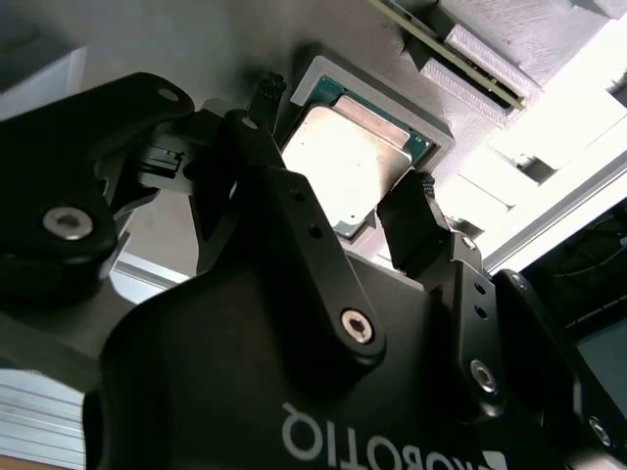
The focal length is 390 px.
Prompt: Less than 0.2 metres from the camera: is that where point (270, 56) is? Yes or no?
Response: yes

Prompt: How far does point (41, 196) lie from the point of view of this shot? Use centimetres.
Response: about 6.4 centimetres

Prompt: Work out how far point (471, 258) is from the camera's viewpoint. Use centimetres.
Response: about 12.0 centimetres

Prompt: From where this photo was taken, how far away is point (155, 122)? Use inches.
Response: about 3.8 inches

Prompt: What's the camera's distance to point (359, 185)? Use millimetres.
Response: about 150 millimetres

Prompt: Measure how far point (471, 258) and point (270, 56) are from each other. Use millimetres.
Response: about 93 millimetres

